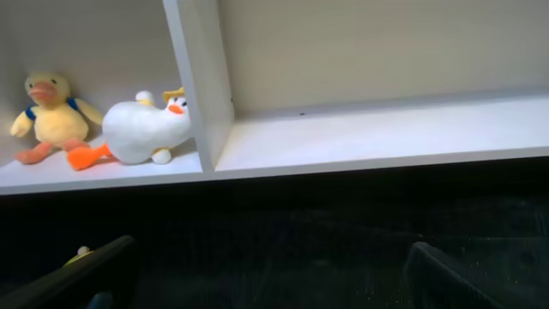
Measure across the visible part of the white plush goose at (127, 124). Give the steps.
True size ~ 7.4 cm
Edges: (126, 102), (131, 163)
Size in pixels = sqrt((131 - 126)**2 + (163 - 102)**2) = 61 px
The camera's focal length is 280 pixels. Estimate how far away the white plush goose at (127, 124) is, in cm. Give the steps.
Depth = focal length * true size / size in pixels = 280 * 7.4 / 61 = 34.0 cm
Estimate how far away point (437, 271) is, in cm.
8.0
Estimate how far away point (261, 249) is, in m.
0.32
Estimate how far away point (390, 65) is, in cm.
45.0
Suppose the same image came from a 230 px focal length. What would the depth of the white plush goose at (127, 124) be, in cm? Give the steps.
Depth = focal length * true size / size in pixels = 230 * 7.4 / 61 = 27.9 cm
